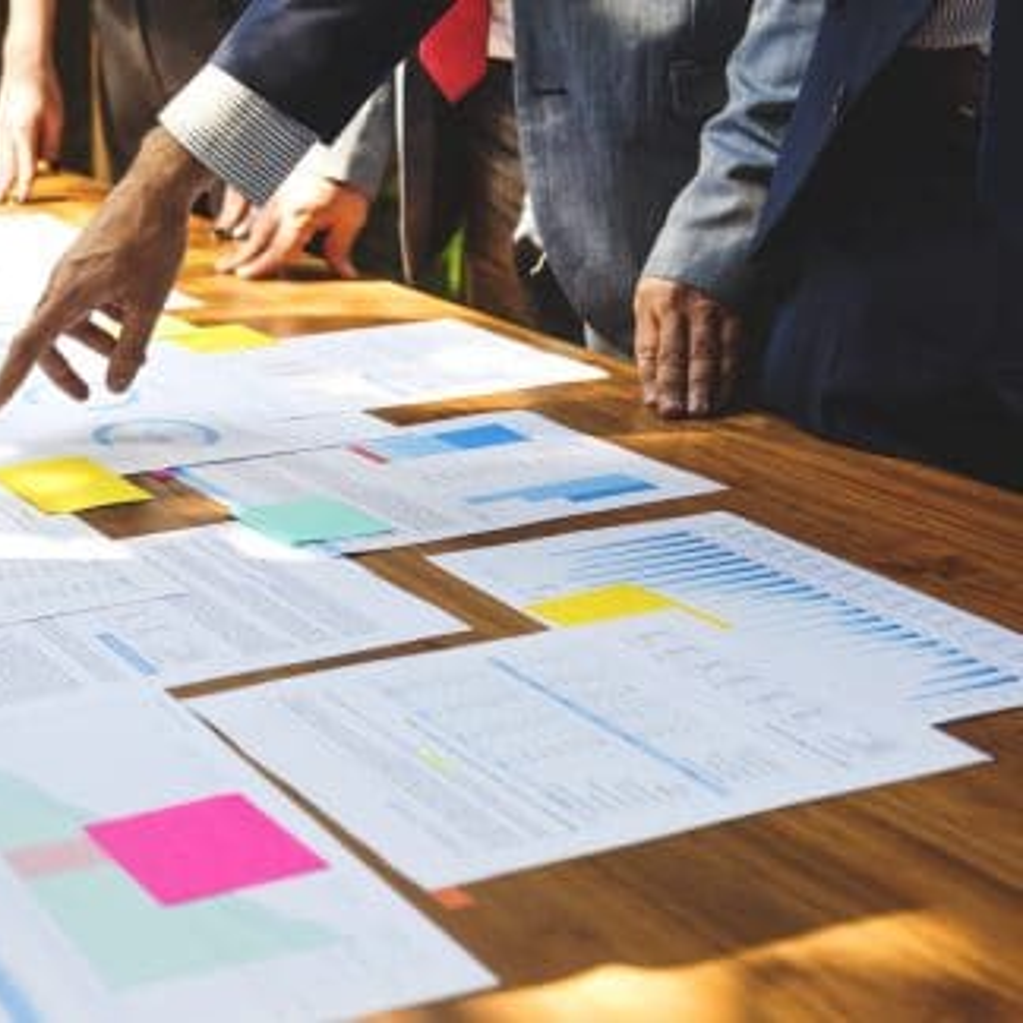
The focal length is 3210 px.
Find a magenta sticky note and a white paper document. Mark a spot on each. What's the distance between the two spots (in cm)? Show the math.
Magenta sticky note: pixel (203, 850), depth ≈ 140.5 cm
White paper document: pixel (563, 746), depth ≈ 149.6 cm
Difference across the image ≈ 17.3 cm
Depth difference = 149.6 − 140.5 = 9.1 cm
Total distance = √(difference across the image² + depth difference²) = √(17.3² + 9.1²) = 19.5 cm
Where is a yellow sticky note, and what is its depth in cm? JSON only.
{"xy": [614, 607], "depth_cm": 166.1}
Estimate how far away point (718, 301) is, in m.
2.091
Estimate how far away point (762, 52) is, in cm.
214.6
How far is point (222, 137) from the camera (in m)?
2.090
